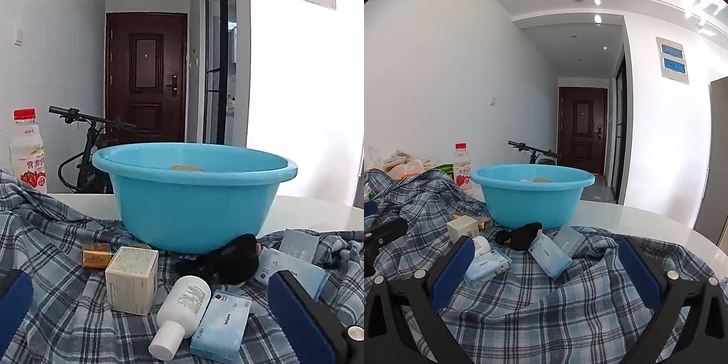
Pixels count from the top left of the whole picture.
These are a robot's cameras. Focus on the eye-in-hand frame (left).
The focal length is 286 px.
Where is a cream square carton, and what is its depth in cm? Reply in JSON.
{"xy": [131, 285], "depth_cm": 25.8}
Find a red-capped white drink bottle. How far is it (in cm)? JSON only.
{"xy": [28, 150], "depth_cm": 45.9}
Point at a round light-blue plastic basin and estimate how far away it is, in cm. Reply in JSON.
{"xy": [193, 208], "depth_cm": 31.8}
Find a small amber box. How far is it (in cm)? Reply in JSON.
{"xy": [96, 255], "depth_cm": 31.5}
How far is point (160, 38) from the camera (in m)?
3.798
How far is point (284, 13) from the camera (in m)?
1.342
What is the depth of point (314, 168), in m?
1.673
